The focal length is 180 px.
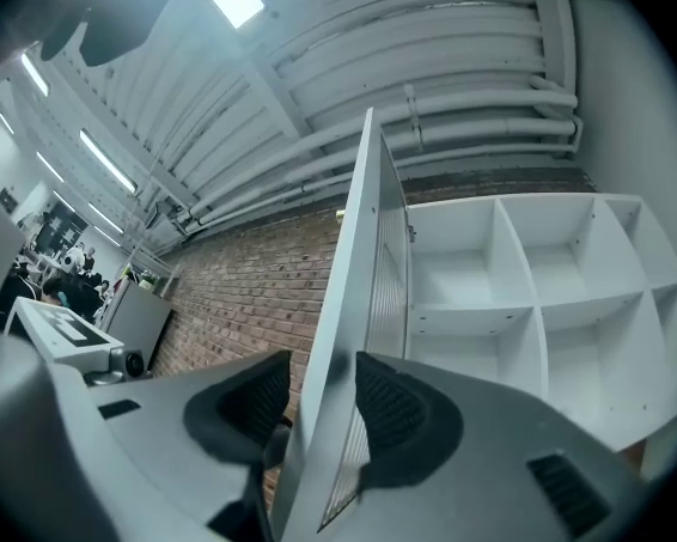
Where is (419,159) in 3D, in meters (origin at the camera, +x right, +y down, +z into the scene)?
(0.469, -0.626, 0.895)

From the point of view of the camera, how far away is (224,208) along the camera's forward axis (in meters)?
1.494

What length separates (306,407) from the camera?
0.084 m

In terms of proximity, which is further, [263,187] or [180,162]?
[180,162]

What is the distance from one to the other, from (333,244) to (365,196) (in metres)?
0.855

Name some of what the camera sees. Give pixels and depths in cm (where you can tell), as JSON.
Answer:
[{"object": "open white cabinet", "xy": [538, 287]}, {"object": "white cabinet door", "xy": [353, 263], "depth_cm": 12.0}]

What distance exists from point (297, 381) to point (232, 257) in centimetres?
119.8

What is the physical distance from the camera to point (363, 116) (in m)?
0.763

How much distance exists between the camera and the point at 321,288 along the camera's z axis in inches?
34.14

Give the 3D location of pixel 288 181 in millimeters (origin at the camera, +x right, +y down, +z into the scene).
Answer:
(-342, -633, 1158)

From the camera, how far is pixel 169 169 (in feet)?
4.977

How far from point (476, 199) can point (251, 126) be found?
1638mm

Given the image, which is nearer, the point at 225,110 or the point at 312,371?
the point at 312,371

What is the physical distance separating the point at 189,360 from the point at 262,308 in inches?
29.42

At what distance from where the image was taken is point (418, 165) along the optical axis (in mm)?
974

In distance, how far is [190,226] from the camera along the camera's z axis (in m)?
1.832

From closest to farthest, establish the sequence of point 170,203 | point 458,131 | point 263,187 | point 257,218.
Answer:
point 458,131 < point 263,187 < point 257,218 < point 170,203

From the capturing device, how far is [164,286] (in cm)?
164.9
